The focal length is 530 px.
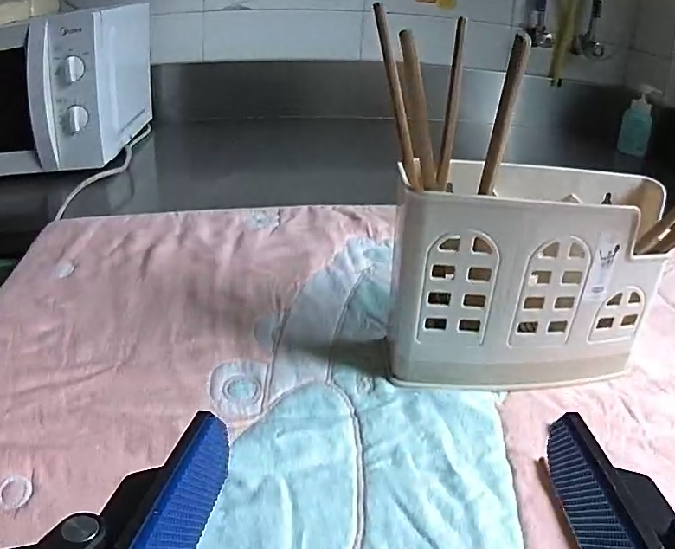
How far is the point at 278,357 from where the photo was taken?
0.390 m

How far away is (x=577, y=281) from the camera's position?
0.319m

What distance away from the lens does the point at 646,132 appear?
3.223 feet

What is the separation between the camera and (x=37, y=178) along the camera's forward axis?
2.471ft

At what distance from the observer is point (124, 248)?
52.6 centimetres

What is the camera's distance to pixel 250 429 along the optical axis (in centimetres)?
32.4

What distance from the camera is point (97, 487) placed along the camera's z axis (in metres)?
0.273

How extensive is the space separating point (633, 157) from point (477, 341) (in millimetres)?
917

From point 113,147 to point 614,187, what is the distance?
72.6 centimetres

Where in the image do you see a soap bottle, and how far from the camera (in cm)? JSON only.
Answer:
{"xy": [635, 125], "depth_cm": 99.0}

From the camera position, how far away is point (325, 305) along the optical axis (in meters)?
0.451

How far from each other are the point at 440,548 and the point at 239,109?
988 mm

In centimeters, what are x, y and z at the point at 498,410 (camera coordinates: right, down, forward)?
(10.8, 9.3, 34.2)

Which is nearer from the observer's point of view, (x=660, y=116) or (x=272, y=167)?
(x=272, y=167)

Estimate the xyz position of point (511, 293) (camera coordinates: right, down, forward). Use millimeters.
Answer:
(109, 12, 322)

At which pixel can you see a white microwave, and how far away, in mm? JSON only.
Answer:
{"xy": [12, 103], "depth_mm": 684}

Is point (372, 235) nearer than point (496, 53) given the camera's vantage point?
Yes

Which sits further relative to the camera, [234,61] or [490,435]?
[234,61]

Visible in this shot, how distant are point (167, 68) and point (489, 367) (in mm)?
947

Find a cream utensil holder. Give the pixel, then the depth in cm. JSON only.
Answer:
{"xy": [523, 293], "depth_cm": 32.2}
